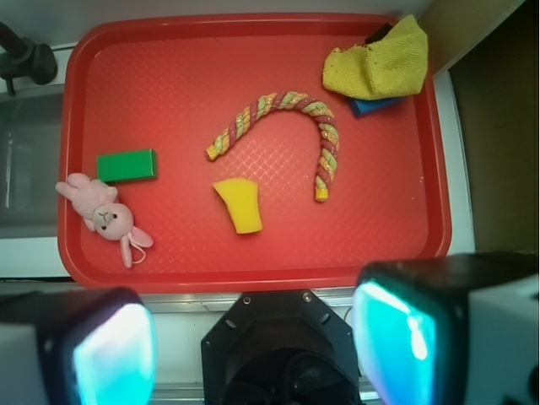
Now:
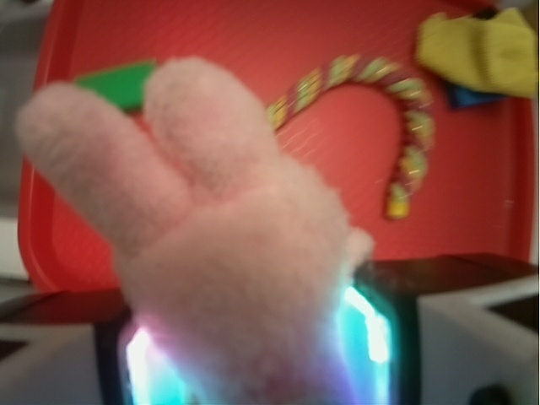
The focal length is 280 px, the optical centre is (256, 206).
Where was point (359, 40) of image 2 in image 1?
[278, 81]
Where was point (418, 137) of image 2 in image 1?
[329, 140]
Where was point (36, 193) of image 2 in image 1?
[68, 215]
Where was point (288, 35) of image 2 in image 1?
[227, 87]
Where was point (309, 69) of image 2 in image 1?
[243, 107]
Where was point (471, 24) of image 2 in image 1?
[358, 51]
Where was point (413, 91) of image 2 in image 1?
[320, 109]
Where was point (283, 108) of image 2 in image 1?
[227, 136]
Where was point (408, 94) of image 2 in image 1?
[318, 111]
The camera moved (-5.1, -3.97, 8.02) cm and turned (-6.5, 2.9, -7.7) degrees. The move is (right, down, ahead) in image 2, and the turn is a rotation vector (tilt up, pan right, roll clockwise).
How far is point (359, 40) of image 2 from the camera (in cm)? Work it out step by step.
Same point in image 1: (278, 81)
Lens distortion: too large to triangulate
Depth ≈ 21.2 cm
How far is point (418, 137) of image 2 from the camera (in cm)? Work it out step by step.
Same point in image 1: (329, 140)
Lens distortion: too large to triangulate
Depth ≈ 20.9 cm
